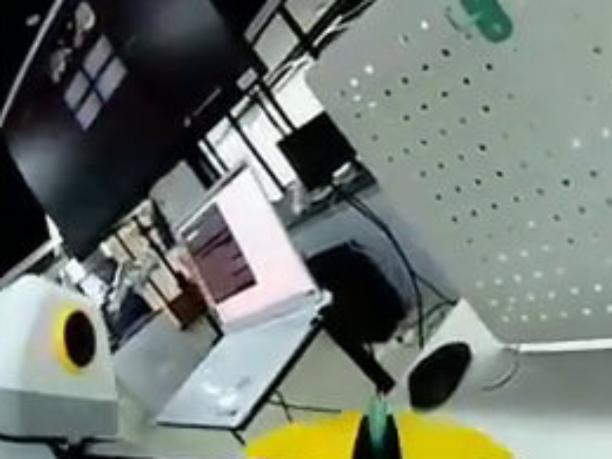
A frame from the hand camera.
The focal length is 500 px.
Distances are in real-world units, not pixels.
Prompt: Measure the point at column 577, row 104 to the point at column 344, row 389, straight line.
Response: 2308 millimetres.

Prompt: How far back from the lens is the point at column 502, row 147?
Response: 354 millimetres.

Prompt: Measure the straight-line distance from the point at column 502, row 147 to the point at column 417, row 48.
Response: 100 millimetres.

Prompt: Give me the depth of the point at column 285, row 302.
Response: 815 millimetres.

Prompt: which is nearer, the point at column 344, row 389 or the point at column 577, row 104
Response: The point at column 577, row 104.

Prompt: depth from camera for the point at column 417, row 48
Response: 353 millimetres.

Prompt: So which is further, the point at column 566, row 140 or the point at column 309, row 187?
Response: The point at column 309, row 187.

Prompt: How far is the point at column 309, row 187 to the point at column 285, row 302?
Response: 2341 millimetres.

